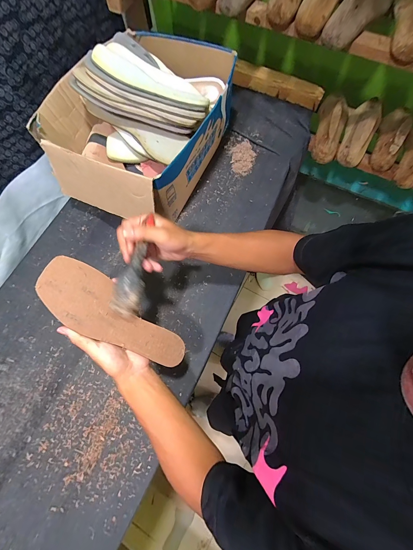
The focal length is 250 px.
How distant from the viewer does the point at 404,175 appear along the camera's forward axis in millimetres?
631

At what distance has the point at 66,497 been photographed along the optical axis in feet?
1.45

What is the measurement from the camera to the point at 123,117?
501 millimetres

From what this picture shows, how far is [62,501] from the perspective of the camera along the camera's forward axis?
1.444 ft

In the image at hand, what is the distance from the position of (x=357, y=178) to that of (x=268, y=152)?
0.50 m

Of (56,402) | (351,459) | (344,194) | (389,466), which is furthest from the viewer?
(344,194)

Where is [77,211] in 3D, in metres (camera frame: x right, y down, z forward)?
(-0.313, -0.156, 0.605)

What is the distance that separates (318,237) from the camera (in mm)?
417

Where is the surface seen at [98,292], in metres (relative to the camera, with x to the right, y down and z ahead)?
(-0.157, 0.025, 0.364)

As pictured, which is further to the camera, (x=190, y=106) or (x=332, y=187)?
(x=332, y=187)

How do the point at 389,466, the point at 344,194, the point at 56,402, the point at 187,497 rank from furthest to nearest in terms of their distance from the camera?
the point at 344,194 > the point at 56,402 > the point at 187,497 > the point at 389,466

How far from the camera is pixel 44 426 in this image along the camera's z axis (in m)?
0.47

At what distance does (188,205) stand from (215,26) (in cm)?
73.3

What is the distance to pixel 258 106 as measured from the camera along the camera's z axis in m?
0.70

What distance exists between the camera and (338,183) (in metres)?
0.96

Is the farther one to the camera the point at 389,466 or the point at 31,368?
the point at 31,368

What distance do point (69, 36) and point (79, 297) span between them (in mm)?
718

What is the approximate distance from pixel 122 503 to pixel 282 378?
1.232 ft

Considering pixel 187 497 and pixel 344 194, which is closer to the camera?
pixel 187 497

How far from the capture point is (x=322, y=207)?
91.8cm

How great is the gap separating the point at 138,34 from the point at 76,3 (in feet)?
0.76

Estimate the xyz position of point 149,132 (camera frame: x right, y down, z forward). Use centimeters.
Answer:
(-12.0, -29.8, 51.8)

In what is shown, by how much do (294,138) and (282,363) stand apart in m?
0.60
